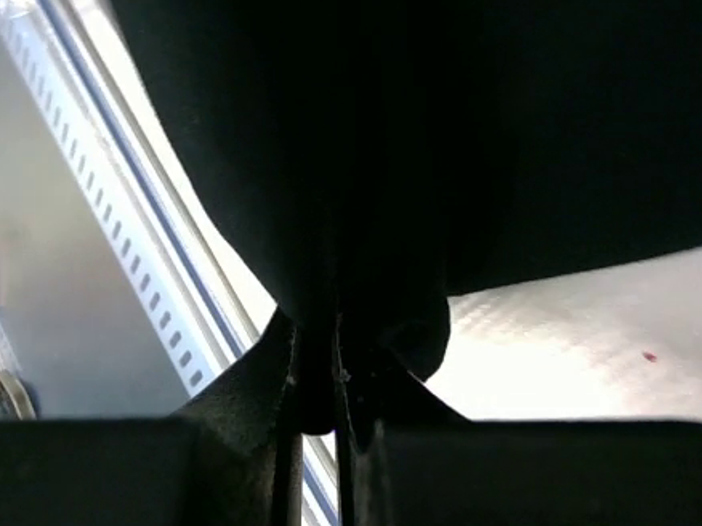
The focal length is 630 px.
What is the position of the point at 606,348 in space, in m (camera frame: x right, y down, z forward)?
(0.058, 0.019, 0.146)

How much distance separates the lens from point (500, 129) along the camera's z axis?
14.6 cm

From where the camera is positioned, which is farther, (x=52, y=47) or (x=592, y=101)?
(x=52, y=47)

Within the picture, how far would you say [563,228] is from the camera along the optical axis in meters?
0.143

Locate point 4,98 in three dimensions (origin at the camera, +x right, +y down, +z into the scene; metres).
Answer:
(-0.228, -0.108, 0.394)

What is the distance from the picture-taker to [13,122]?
39.5cm

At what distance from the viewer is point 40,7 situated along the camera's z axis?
305 millimetres

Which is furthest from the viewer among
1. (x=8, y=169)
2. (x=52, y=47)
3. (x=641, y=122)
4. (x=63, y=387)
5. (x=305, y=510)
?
(x=63, y=387)

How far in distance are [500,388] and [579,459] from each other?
0.472 feet

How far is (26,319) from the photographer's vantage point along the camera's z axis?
52.3cm

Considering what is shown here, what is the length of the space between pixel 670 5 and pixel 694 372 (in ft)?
0.242

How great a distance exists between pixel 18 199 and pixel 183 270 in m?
0.231

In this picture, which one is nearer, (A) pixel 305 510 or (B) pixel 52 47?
(A) pixel 305 510

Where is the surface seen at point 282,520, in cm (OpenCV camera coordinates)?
(-0.7, 2.7, 6.8)

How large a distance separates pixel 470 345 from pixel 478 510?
14.6cm

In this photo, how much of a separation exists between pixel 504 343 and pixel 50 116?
29.2 cm

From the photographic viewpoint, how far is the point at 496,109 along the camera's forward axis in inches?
5.70

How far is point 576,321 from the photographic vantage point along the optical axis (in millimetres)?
150

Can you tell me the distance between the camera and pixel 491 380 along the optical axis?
0.175 meters

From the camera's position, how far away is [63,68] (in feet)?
1.013

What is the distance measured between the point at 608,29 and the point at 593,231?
0.043 meters

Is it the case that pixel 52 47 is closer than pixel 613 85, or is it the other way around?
pixel 613 85

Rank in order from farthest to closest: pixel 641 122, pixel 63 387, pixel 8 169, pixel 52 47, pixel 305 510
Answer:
pixel 63 387 > pixel 8 169 > pixel 52 47 > pixel 305 510 > pixel 641 122
